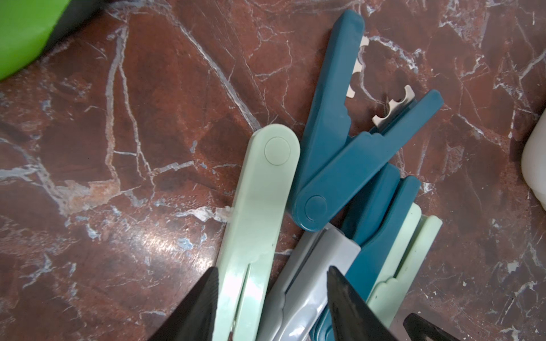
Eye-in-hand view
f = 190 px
Operator: Let me know the depth of the surface at (344,250). In mm, please. Just the number.
Robot: 127
Operator: Let me know the depth of the surface at (159,79). In mm, please. Just the number.
Robot: 122
Operator: Let me know the depth of the surface at (158,48). In mm, please. Just the number.
Robot: 120
Operator: Let me know the depth of the surface at (47,118). In mm, please. Just the number.
Robot: 110
Operator: Let me know the depth of the surface at (250,153). In mm, please. Just the number.
Robot: 115
Operator: Let me know the depth of the surface at (375,322). In mm, please. Just the number.
Robot: 62
Operator: How far from the camera would you say the surface at (130,212) is (mm)? Just the number.
Robot: 125
